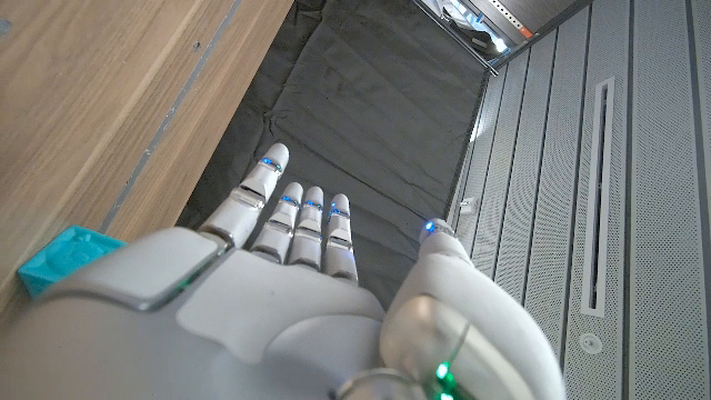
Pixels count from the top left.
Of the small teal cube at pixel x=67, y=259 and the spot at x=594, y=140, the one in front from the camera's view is the small teal cube at pixel x=67, y=259.
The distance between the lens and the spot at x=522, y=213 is 1.55 metres.
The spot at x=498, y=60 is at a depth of 2.30 metres.
